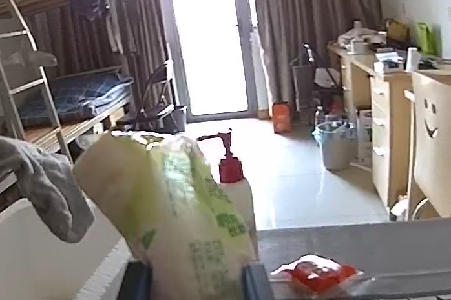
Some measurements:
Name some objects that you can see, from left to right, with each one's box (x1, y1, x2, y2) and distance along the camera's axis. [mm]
1. red plastic packet: [271, 254, 362, 296]; 422 mm
2. gray trash bin: [313, 121, 357, 171]; 2526 mm

